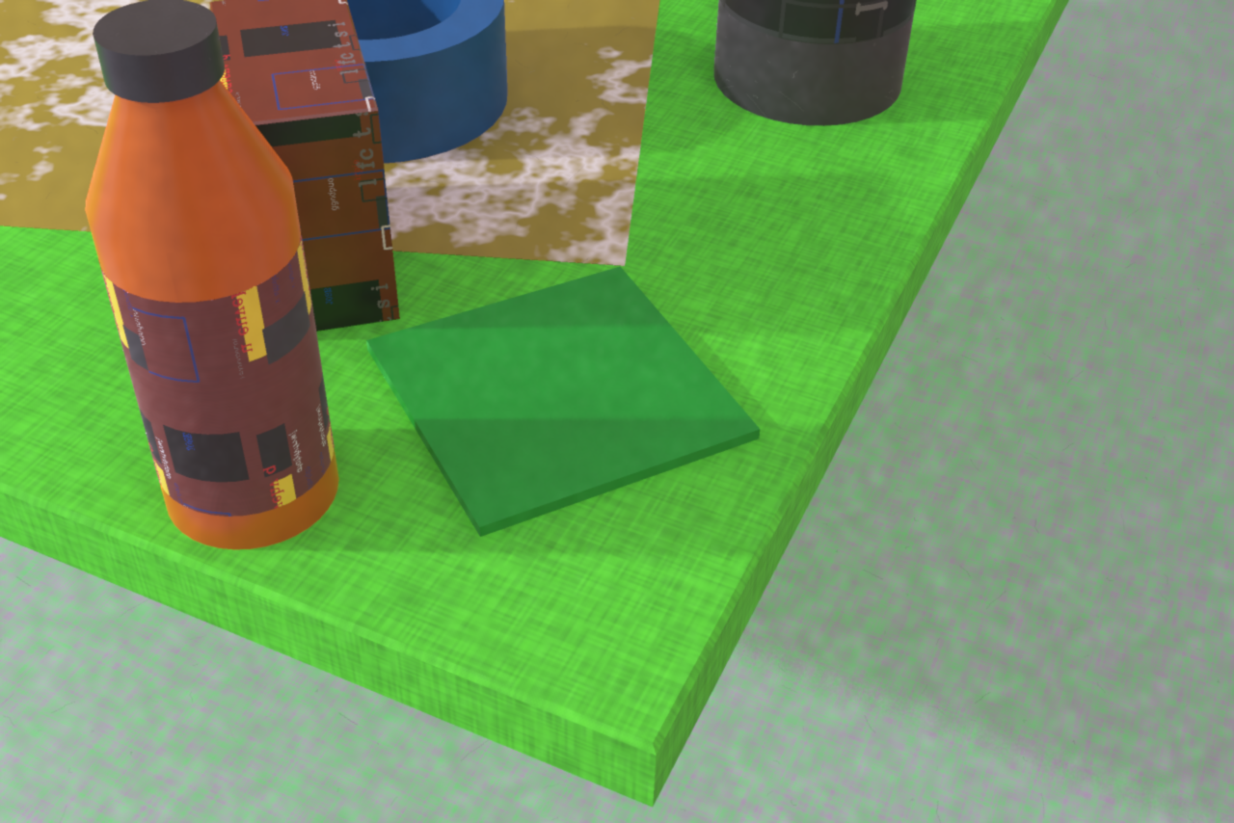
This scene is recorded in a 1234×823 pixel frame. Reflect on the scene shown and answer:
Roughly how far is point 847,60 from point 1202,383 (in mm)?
974

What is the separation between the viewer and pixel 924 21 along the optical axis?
72.0 cm

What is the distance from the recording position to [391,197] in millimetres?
594

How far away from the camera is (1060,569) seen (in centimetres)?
126.4

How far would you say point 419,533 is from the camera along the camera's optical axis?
454 mm

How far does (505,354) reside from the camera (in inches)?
20.23

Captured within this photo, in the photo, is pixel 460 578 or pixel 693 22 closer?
pixel 460 578

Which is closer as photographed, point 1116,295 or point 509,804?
point 509,804

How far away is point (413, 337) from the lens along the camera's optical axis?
1.705 feet

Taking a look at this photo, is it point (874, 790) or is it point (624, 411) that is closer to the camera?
point (624, 411)

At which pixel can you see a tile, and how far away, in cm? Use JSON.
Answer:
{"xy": [556, 397], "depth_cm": 49.7}

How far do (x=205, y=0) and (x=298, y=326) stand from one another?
0.378 metres

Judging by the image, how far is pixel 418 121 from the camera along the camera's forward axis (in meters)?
0.604

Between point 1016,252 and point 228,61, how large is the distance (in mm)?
1264

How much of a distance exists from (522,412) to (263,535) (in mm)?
97

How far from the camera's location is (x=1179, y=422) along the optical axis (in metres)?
1.410

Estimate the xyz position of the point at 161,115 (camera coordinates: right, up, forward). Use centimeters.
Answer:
(-11.4, 7.4, 36.2)

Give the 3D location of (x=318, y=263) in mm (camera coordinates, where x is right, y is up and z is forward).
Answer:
(-105, 52, 508)
